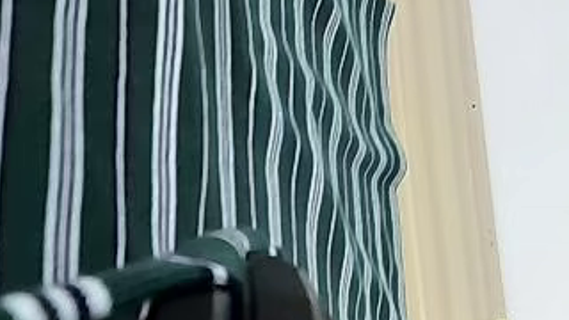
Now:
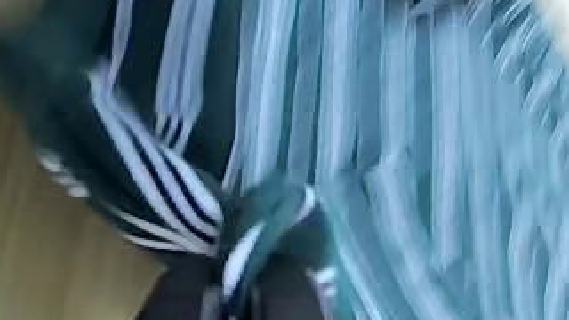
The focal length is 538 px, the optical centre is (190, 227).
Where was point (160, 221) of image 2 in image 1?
moved
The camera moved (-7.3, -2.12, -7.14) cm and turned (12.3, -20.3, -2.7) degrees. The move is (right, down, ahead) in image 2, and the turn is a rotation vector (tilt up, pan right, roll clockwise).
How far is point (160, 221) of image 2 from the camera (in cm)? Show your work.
In image 1: it moved, so can't triangulate
Depth ≈ 10.6 cm
